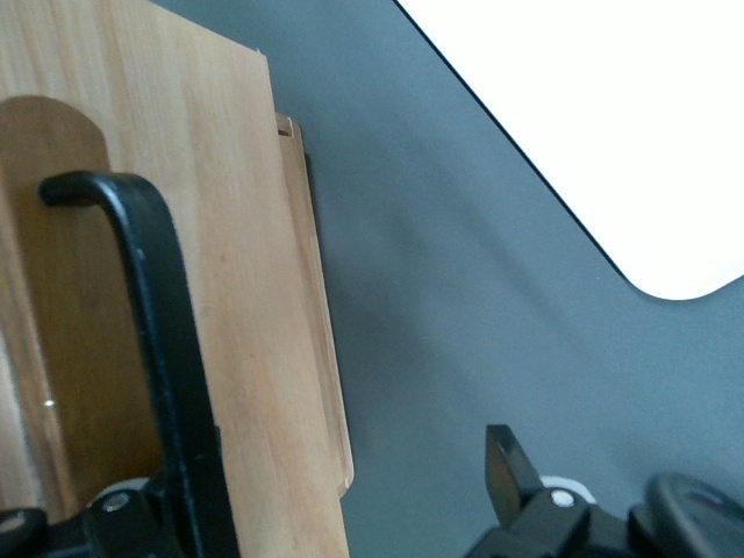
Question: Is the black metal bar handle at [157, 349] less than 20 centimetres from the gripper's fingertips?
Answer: Yes

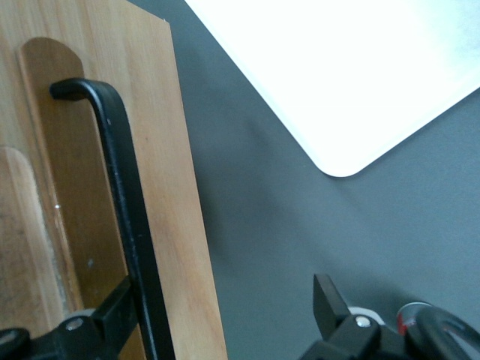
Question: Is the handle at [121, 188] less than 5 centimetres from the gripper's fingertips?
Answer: No

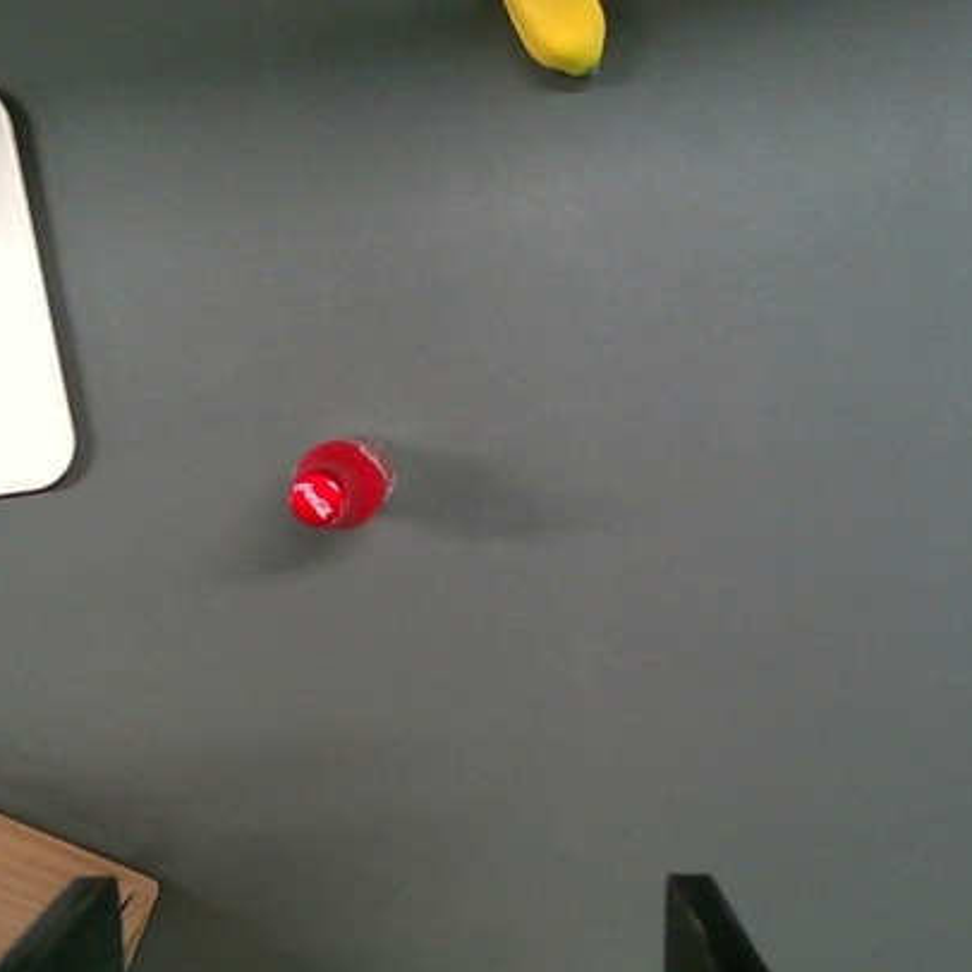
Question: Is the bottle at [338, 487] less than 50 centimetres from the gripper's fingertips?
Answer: Yes

